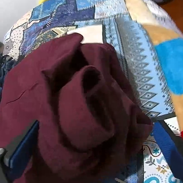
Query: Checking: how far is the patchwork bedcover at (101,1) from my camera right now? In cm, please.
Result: 50.0
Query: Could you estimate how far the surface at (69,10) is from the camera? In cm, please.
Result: 55.1
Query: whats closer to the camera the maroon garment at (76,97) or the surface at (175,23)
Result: maroon garment at (76,97)
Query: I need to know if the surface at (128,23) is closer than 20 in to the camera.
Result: Yes.
